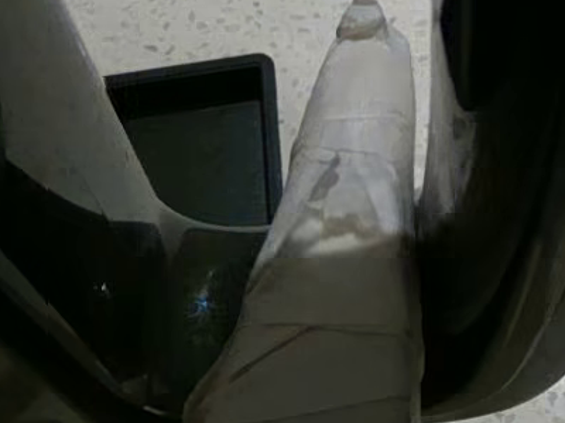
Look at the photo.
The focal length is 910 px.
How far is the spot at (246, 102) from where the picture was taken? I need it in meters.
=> 0.252 meters
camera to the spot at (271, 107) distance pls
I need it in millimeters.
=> 247 millimeters
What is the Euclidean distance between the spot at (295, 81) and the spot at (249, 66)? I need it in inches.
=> 0.6 inches
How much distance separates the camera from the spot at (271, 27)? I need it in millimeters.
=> 264 millimeters
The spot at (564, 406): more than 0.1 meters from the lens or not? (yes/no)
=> yes
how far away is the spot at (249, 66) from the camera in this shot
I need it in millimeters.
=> 250 millimeters
